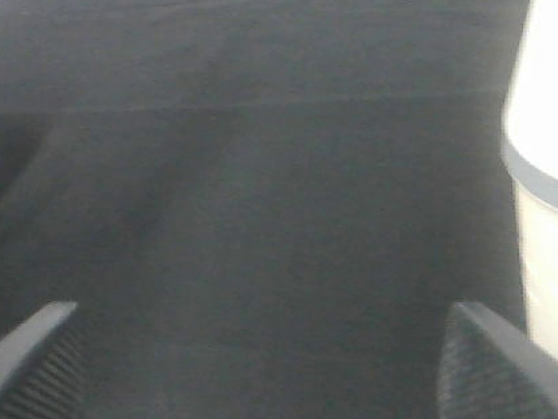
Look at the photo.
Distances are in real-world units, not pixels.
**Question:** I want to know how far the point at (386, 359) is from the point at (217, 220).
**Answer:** Approximately 201 millimeters.

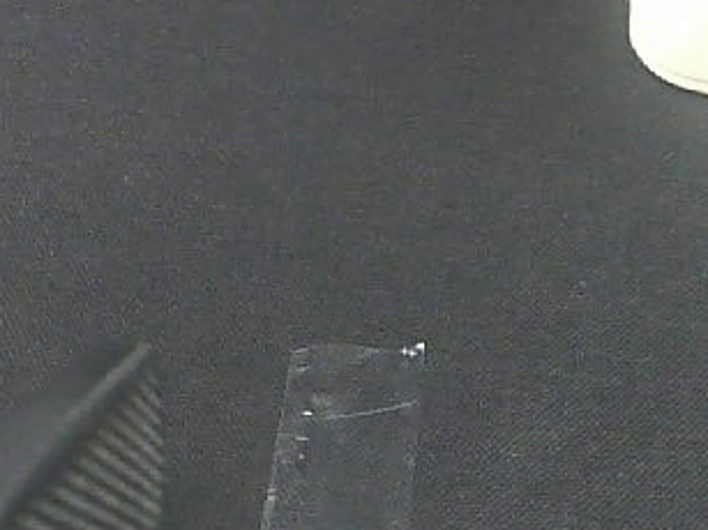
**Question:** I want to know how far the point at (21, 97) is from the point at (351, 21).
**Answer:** Approximately 130 millimeters.

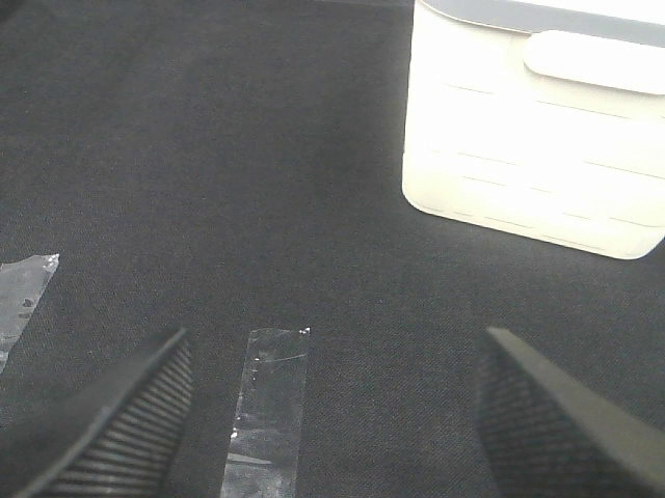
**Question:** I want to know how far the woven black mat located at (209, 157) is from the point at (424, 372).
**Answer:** Approximately 278 millimeters.

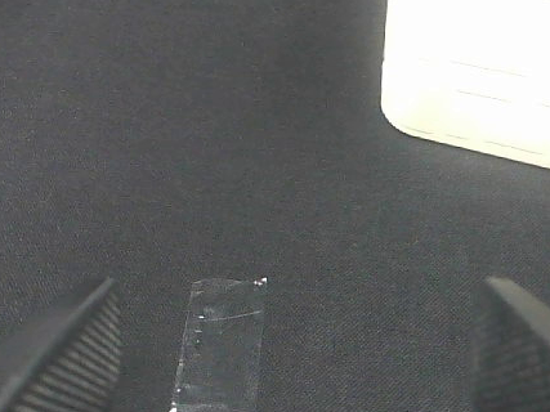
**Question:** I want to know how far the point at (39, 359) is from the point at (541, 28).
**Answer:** Approximately 319 millimeters.

